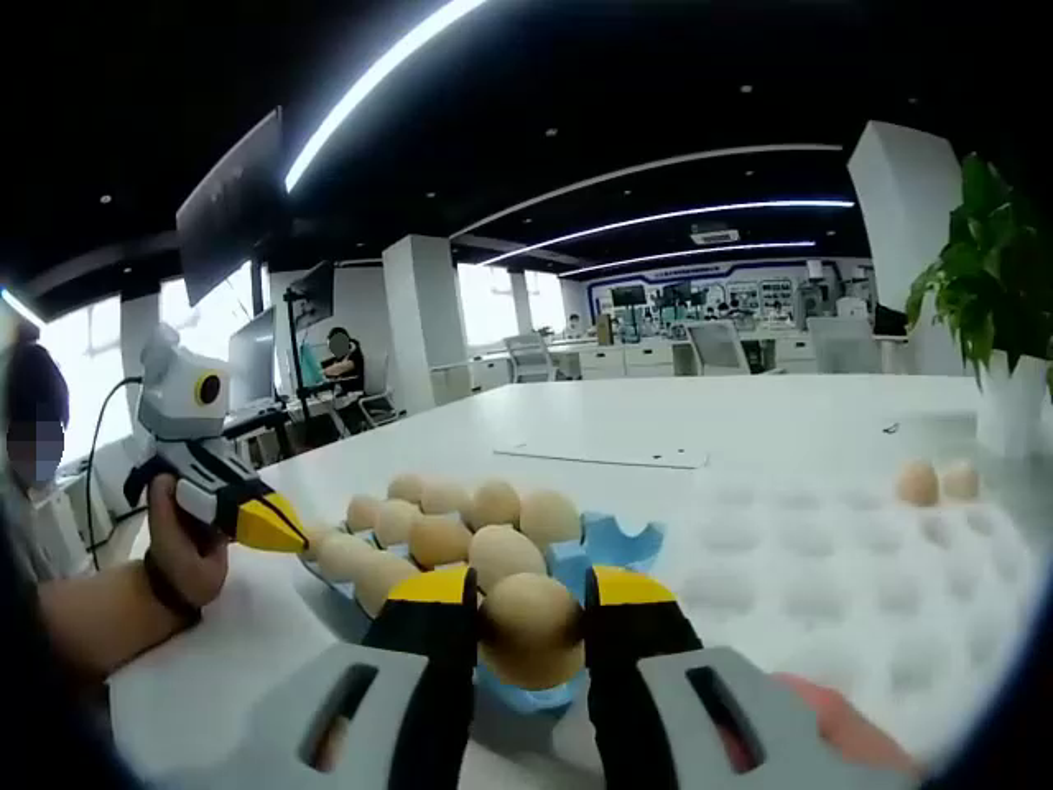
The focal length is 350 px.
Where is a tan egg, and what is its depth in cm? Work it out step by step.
Position in the image: (550, 519)
Opposite edges: (521, 524), (577, 510)
Size in pixels = √((577 - 521)² + (524 - 510)²) = 58 px
Physical size ≈ 3.7 cm
Depth = focal length × physical size / size in pixels = 350 × 3.7 / 58 = 22.3 cm
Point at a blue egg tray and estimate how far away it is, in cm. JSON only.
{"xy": [604, 543], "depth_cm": 20.8}
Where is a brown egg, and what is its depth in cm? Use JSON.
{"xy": [440, 539], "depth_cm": 18.9}
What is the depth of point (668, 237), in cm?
518.1
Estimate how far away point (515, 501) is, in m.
0.232
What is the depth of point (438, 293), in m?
4.315
